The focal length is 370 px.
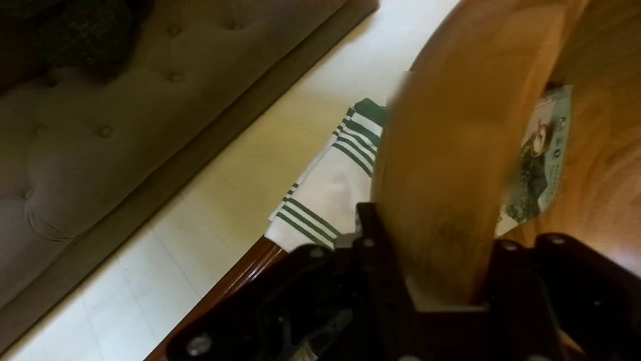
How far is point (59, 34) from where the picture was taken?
2.080 ft

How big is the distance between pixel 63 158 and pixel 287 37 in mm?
476

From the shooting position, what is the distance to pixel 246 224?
651mm

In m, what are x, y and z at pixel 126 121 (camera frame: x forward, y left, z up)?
(0.664, 0.354, 0.111)

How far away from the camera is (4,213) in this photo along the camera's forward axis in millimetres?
610

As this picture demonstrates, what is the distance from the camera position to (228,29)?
74.0cm

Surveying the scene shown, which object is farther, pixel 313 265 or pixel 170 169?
pixel 170 169

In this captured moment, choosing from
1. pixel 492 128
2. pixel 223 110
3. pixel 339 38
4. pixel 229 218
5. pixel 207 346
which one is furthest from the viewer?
pixel 339 38

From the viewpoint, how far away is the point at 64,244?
24.97 inches

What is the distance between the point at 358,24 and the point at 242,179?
18.99 inches

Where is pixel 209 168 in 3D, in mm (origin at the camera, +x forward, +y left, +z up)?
(760, 234, 28)

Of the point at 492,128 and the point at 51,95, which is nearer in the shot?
the point at 492,128

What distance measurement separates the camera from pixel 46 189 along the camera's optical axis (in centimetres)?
62.3

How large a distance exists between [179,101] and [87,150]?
0.177 meters

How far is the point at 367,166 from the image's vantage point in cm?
47.8

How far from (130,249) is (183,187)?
15.1cm

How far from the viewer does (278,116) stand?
0.788 m

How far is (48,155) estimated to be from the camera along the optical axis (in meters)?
0.649

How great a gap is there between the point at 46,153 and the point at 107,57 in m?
0.203

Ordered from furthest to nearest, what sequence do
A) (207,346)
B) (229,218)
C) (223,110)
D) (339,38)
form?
(339,38) → (223,110) → (229,218) → (207,346)

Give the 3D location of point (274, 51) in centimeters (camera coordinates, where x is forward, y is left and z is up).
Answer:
(75.6, 10.0, 26.8)

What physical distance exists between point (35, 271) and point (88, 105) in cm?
30.7

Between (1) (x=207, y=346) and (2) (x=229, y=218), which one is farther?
(2) (x=229, y=218)
